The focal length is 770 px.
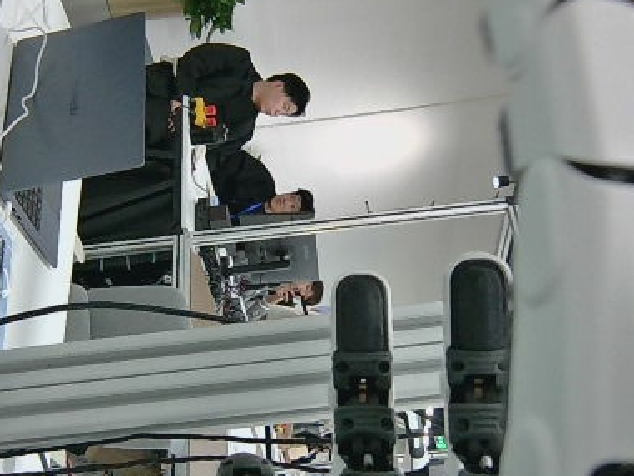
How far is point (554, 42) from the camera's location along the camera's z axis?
10.4 centimetres

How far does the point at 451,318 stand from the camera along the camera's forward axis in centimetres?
23.7

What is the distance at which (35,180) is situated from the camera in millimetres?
1125

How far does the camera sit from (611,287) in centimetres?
9.1

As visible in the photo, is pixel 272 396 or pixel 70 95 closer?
pixel 272 396

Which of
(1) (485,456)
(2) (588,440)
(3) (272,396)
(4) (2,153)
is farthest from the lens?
(4) (2,153)

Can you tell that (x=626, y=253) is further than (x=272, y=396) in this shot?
No

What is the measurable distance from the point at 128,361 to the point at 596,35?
0.413 m

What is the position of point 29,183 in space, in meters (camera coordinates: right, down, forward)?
(-0.420, -0.079, 1.124)

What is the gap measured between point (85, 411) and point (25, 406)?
0.038 m

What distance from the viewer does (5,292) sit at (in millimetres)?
897

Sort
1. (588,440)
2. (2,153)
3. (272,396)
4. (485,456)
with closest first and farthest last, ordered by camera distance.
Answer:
(588,440)
(485,456)
(272,396)
(2,153)

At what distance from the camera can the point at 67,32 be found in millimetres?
1297

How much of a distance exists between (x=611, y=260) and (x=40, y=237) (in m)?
1.279

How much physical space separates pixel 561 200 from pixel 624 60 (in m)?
0.020

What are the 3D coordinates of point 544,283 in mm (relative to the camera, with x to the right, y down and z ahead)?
(28, 6, 96)

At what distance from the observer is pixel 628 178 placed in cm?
9.5

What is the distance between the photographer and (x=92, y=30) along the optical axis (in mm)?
1290

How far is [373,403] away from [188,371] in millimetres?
260

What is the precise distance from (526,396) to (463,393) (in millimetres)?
136

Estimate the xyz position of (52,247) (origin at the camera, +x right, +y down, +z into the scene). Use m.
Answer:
(-0.460, 0.016, 1.334)

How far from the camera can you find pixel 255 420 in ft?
1.525

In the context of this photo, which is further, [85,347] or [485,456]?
[85,347]
